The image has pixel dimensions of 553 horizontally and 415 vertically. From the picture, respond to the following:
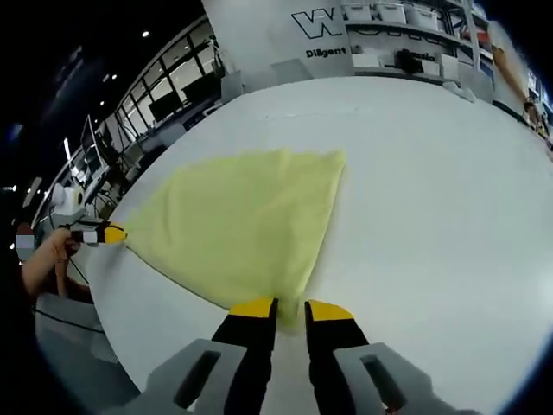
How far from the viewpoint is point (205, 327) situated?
5.14 inches

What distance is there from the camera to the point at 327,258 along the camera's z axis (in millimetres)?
148

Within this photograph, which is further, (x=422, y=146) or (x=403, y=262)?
(x=422, y=146)

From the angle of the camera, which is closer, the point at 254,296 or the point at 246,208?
the point at 254,296

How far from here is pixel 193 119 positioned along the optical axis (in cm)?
174.7

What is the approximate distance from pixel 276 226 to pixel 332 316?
0.106 metres

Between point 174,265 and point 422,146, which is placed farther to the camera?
point 422,146

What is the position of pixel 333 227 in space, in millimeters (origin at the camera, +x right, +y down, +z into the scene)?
(43, 10, 166)

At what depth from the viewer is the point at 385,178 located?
187 millimetres

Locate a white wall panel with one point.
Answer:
[259, 35]

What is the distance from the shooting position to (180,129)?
1.680 meters

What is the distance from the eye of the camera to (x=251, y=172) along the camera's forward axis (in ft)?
0.825

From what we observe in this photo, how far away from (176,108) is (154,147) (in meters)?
0.741

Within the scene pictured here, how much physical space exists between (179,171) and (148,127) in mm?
5459

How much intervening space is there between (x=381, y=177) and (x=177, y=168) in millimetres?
447

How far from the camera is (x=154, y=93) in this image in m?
2.811

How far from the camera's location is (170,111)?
202.5 centimetres

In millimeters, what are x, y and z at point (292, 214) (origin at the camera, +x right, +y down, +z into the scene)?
(5, -2, 177)
